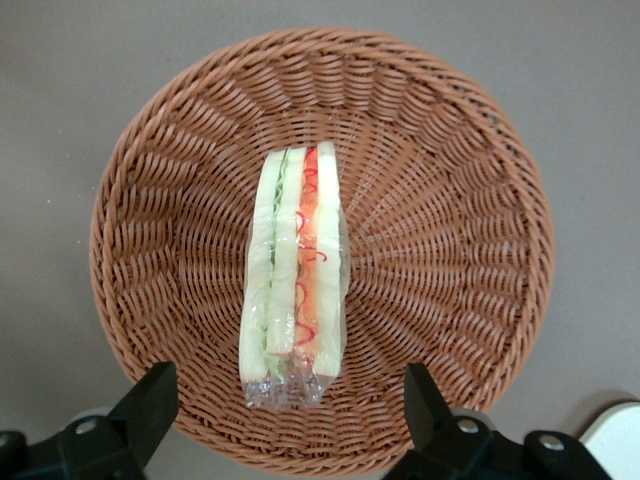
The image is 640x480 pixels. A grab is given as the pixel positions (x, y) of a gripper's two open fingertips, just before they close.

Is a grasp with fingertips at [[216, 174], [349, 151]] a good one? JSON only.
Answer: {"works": false, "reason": "off_balance"}

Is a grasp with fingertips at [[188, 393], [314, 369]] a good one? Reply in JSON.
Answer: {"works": false, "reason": "finger_hits_object"}

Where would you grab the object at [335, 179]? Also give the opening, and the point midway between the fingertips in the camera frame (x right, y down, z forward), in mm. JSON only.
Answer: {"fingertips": [[228, 308], [362, 318]], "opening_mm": 70, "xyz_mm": [-14, 35, 200]}

